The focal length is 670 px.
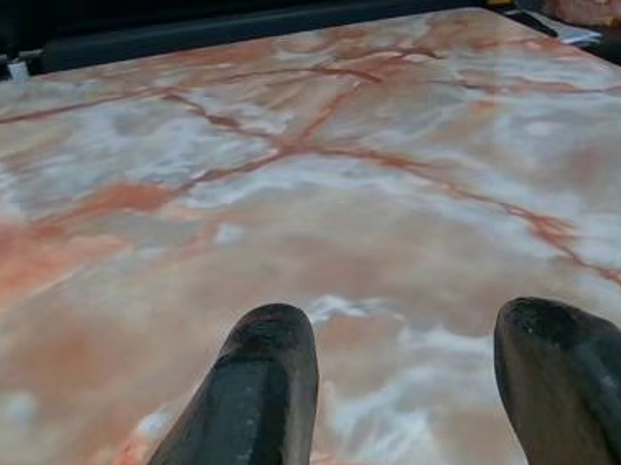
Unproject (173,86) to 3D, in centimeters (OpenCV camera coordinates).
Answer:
(-13.5, -14.3, 66.8)

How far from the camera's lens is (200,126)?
551 mm

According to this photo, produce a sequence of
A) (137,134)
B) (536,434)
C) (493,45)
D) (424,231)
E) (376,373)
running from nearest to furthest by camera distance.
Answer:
(536,434), (376,373), (424,231), (137,134), (493,45)

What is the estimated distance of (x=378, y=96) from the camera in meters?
0.570

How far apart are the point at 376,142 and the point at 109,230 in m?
0.195

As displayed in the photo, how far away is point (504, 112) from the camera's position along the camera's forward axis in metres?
0.506

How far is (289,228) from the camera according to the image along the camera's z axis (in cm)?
38.6

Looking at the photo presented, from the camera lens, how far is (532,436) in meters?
0.088

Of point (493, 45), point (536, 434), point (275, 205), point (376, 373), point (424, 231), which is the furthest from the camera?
point (493, 45)

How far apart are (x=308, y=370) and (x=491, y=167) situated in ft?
1.192

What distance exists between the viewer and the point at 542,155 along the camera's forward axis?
435mm

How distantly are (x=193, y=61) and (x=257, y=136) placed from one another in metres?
0.270

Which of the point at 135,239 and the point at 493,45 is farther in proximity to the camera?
the point at 493,45

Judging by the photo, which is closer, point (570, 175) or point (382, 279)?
point (382, 279)

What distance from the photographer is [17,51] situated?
4.159ft

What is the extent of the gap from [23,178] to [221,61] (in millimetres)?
300

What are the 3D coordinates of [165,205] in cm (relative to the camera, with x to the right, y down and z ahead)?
(-9.3, -1.7, 43.0)

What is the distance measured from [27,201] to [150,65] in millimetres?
337

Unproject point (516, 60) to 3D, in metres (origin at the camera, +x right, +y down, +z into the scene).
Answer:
(0.194, -0.161, 0.624)

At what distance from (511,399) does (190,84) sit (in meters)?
0.604

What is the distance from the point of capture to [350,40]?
0.750m

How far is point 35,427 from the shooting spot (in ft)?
0.874

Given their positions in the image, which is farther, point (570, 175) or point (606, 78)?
point (606, 78)
